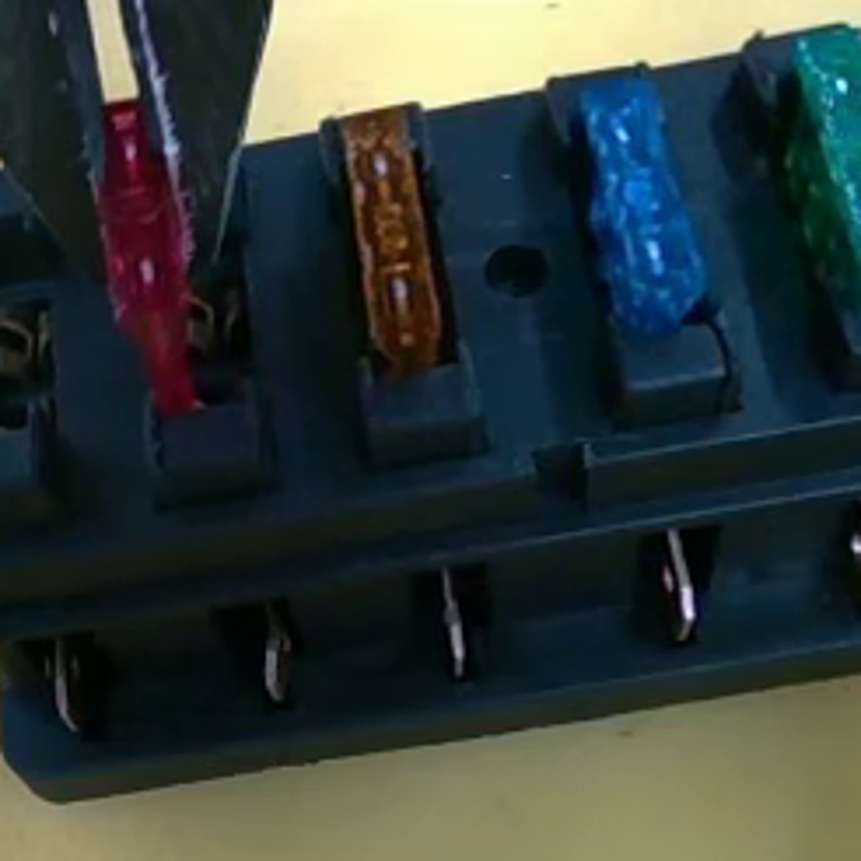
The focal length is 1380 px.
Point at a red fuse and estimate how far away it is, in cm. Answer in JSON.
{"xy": [145, 271], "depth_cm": 8.7}
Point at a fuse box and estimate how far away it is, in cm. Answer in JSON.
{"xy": [561, 502], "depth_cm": 10.8}
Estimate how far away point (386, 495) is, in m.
0.10
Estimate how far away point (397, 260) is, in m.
0.11
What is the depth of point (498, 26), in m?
0.16
